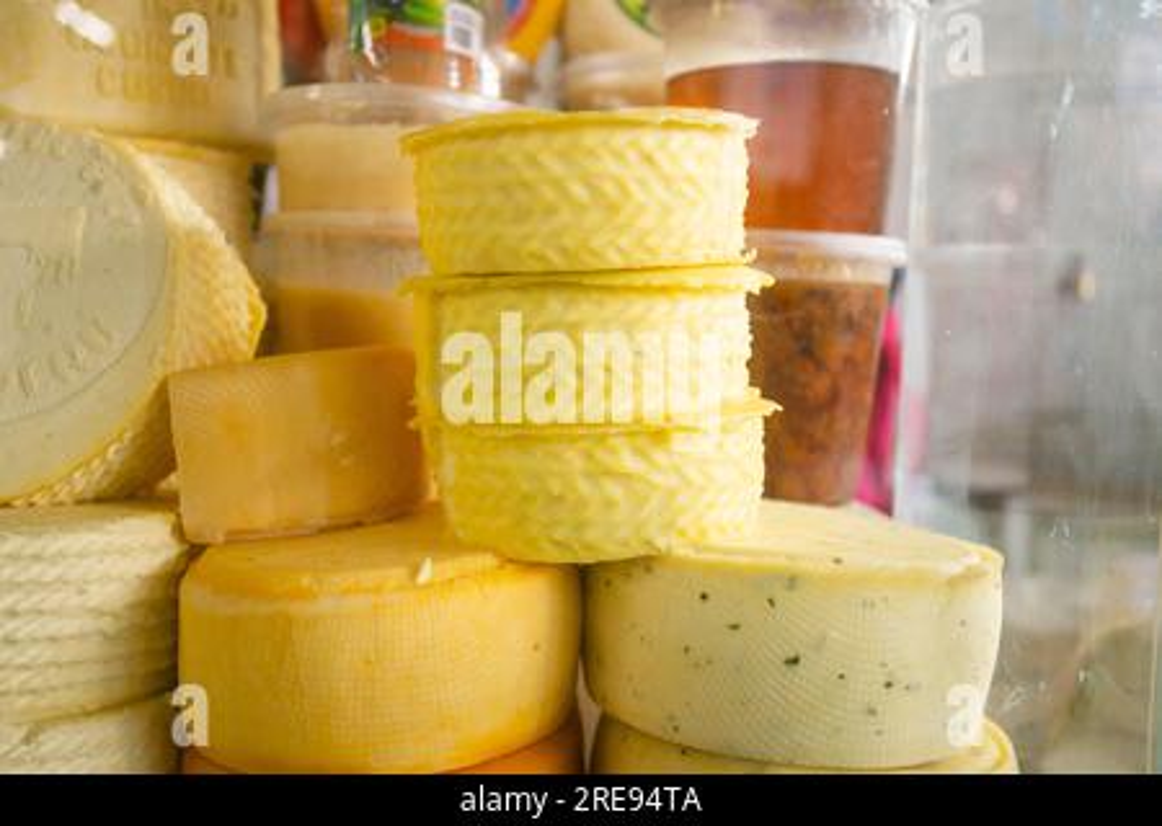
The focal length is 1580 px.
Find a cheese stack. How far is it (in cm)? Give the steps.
Position in the image: (590, 331)
Edges: (569, 114), (605, 558)
Span in pixels = sqrt((605 - 569)^2 + (558 - 114)^2) = 445 px
Actual span ≈ 14.8 cm
Distance = focal length * actual span / span in pixels = 1580 * 14.8 / 445 = 52.5 cm
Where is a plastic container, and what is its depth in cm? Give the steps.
Position in the image: (819, 357)
Edges: (809, 502), (827, 236)
Span in pixels = sqrt((827 - 809)^2 + (502 - 236)^2) = 267 px
Actual span ≈ 11.5 cm
Distance = focal length * actual span / span in pixels = 1580 * 11.5 / 267 = 68.1 cm
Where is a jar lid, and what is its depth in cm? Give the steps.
Position in the image: (373, 104)
Edges: (264, 107), (515, 104)
Span in pixels = sqrt((515 - 264)^2 + (107 - 104)^2) = 251 px
Actual span ≈ 10.9 cm
Distance = focal length * actual span / span in pixels = 1580 * 10.9 / 251 = 68.6 cm
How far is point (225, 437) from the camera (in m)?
0.555
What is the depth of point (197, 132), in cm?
67.6
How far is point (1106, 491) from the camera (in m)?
0.631
